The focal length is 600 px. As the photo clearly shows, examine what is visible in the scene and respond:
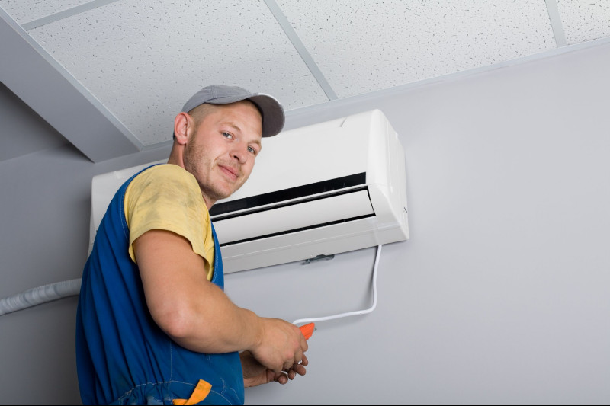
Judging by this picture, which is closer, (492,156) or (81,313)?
(81,313)

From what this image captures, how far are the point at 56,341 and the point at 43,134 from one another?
2.58ft

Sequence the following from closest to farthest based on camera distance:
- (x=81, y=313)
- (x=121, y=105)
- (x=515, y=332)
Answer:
(x=81, y=313), (x=515, y=332), (x=121, y=105)

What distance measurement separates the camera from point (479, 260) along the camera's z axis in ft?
5.06

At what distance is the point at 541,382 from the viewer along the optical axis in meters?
1.38

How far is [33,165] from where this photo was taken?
2.26 meters

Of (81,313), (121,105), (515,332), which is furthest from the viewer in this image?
(121,105)

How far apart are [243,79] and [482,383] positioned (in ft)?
3.52

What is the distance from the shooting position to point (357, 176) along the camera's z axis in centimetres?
151

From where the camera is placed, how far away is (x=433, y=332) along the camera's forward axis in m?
1.51

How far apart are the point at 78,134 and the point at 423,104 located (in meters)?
1.14

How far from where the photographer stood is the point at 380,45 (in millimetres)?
1667

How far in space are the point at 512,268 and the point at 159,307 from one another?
959 millimetres

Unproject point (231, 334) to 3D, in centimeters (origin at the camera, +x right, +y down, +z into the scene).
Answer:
(-12, 21, 96)

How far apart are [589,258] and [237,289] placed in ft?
3.12

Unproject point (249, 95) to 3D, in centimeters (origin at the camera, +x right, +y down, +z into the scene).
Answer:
(-13, -25, 142)

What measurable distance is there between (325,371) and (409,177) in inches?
23.2

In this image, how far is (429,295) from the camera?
1.55m

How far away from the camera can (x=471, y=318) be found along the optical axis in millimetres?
1490

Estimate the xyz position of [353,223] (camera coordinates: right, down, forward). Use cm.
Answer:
(12, 5, 155)

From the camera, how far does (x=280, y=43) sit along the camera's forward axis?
5.45ft

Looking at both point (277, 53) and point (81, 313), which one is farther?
point (277, 53)

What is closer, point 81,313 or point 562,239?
point 81,313
